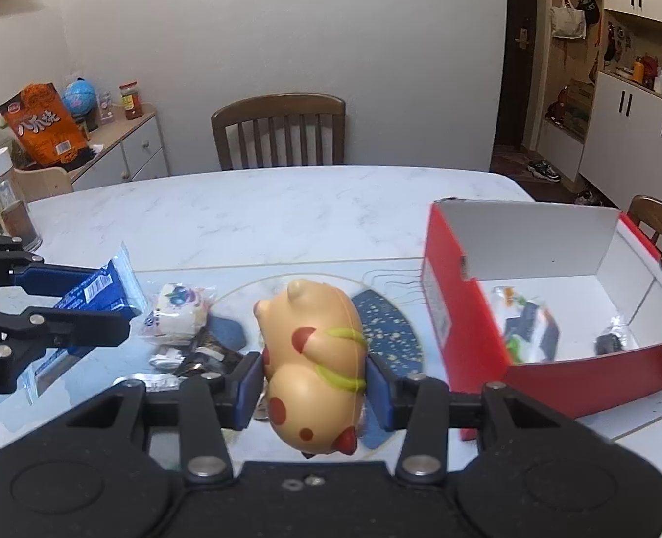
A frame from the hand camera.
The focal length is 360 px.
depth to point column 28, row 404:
10.9 inches
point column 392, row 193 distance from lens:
23.9 inches
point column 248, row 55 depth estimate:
42.1 inches
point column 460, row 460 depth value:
10.1 inches
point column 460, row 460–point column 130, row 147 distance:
46.3 inches
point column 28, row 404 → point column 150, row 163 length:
41.4 inches
